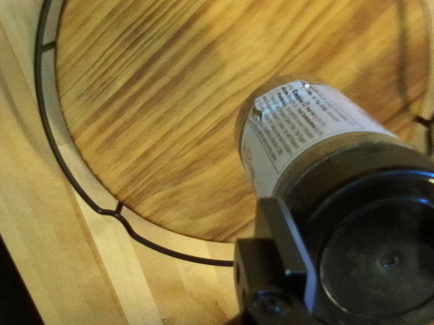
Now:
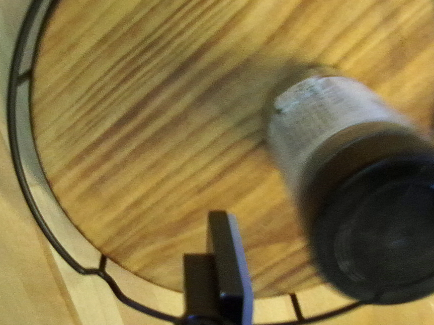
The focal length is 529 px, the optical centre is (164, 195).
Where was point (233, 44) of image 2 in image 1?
[219, 13]
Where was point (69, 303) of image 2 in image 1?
[94, 250]
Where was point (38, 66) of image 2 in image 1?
[60, 37]
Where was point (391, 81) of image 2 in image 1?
[358, 40]
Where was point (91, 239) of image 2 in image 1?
[109, 187]
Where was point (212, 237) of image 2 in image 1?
on the gripper
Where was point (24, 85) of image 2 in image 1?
[49, 52]
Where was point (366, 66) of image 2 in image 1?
[335, 27]
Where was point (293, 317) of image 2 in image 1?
hidden
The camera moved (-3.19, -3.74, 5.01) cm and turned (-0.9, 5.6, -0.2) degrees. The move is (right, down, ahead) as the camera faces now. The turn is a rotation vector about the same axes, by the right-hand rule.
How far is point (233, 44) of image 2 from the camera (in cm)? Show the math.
Same point in image 1: (219, 13)
Lens distortion: small
Without the rotation = (219, 13) rotated by (0.9, -5.6, 0.2) degrees = (168, 5)
Parallax in x = 168 - 233 = -65 px
Pixels from centre = 168 - 164 = 4 px
Depth = (focal length × move right - pixels from centre × move ahead) / parallax = (529 × (-3.19) - 4 × 5.01) / (-65) = (-1687.51 - 20.04) / (-65) = -1707.55 / (-65) = 26.3 cm
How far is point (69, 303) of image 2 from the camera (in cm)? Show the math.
Same point in image 1: (94, 250)
Lens distortion: small
Without the rotation = (94, 250) rotated by (0.9, -5.6, 0.2) degrees = (40, 242)
Parallax in y = 242 - 303 = -61 px
Pixels from centre = 242 - 195 = 47 px
Depth = (focal length × move down - pixels from centre × move ahead) / parallax = (529 × (-3.74) - 47 × 5.01) / (-61) = (-1978.46 - 235.47) / (-61) = -2213.93 / (-61) = 36.3 cm
